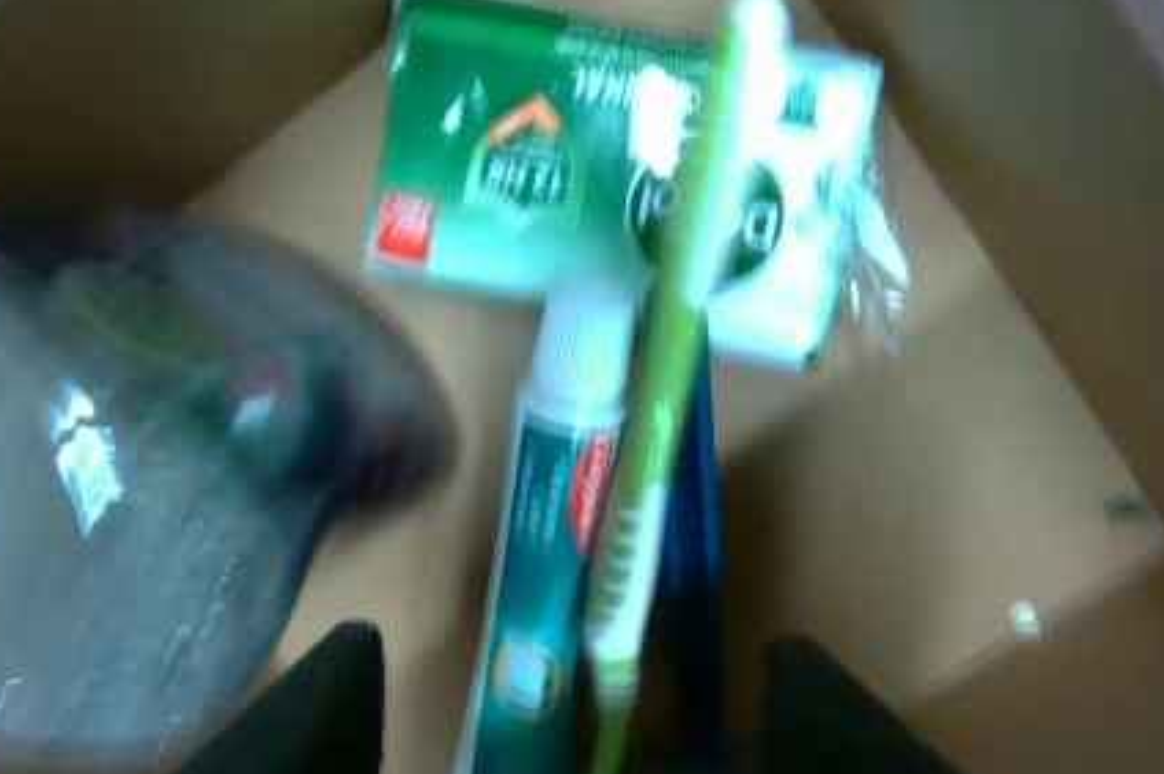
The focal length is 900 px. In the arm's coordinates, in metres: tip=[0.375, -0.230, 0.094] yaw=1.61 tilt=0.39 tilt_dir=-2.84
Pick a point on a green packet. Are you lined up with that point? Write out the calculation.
Green packet: pixel (542, 100)
Going straight down, the gripper lands at: (612, 512)
Gap right in the picture ~ -0.014 m
Gap up in the picture ~ 0.073 m
Picture right, in the arm's axes = (cos(yaw), sin(yaw)) = (cos(1.61), sin(1.61)) = (-0.039, 0.999)
Picture up, in the arm's axes = (-sin(yaw), cos(yaw)) = (-0.999, -0.039)
Move = gap right * picture right + gap up * picture up = -0.014 * (-0.039, 0.999) + 0.073 * (-0.999, -0.039) = (-0.072, -0.017) m
Goal = tip + move = (0.375, -0.230) + (-0.072, -0.017) = (0.303, -0.247) m
Length of the move = sqrt((-0.072)**2 + (-0.017)**2) = 0.074 m
Lined up (within 0.02 m)? 0.074 >= 0.02, so no
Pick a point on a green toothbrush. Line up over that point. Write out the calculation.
Green toothbrush: pixel (745, 86)
Going straight down, the gripper lands at: (612, 512)
Gap right in the picture ~ 0.021 m
Gap up in the picture ~ 0.074 m
Picture right, in the arm's axes = (cos(yaw), sin(yaw)) = (cos(1.61), sin(1.61)) = (-0.039, 0.999)
Picture up, in the arm's axes = (-sin(yaw), cos(yaw)) = (-0.999, -0.039)
Move = gap right * picture right + gap up * picture up = 0.021 * (-0.039, 0.999) + 0.074 * (-0.999, -0.039) = (-0.075, 0.018) m
Goal = tip + move = (0.375, -0.230) + (-0.075, 0.018) = (0.300, -0.212) m
Length of the move = sqrt((-0.075)**2 + 0.018**2) = 0.077 m
Lined up to begin with (within 0.02 m)? 0.077 >= 0.02, so no
